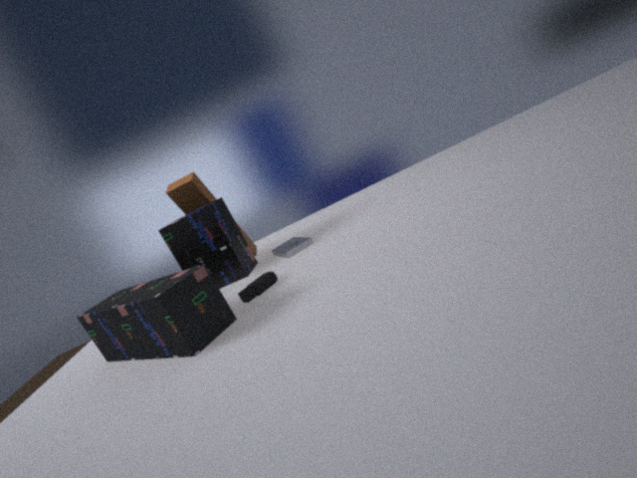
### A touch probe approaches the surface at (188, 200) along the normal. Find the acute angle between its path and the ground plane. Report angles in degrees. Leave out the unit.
25

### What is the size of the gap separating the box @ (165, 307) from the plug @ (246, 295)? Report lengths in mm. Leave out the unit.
37

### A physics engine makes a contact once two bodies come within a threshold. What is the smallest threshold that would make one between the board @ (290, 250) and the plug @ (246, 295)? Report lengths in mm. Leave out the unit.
84

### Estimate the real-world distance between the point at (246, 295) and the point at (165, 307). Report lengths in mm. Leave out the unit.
120

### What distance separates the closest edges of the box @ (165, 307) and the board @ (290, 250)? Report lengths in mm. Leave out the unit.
172

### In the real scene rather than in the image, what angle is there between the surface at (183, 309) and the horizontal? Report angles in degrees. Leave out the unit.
90

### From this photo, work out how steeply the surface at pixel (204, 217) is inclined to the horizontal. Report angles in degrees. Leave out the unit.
90

